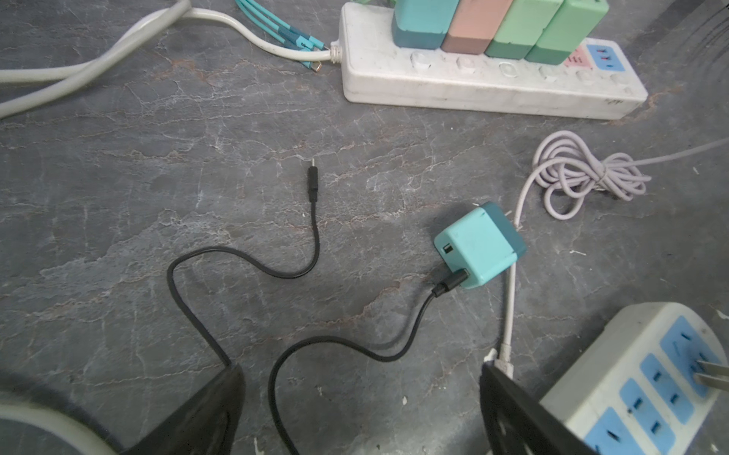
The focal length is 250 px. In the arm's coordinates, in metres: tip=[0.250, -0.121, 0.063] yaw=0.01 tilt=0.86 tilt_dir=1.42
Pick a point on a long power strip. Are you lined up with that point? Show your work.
Long power strip: pixel (473, 86)
Going straight down, the gripper lands at: (340, 363)
Error right in the image: about 0.104 m
Error up in the image: about 0.197 m
Image right, in the arm's axes = (cos(yaw), sin(yaw)) = (cos(0.01), sin(0.01)) = (1.000, 0.010)
Image up, in the arm's axes = (-sin(yaw), cos(yaw)) = (-0.010, 1.000)
Move = error right * image right + error up * image up = 0.104 * (1.000, 0.010) + 0.197 * (-0.010, 1.000) = (0.102, 0.198) m
Goal = tip + move = (0.250, -0.121) + (0.102, 0.198) = (0.352, 0.077) m
Length of the move = sqrt(0.102^2 + 0.198^2) = 0.223 m
Lined up (within 0.02 m)? 0.223 >= 0.02, so no
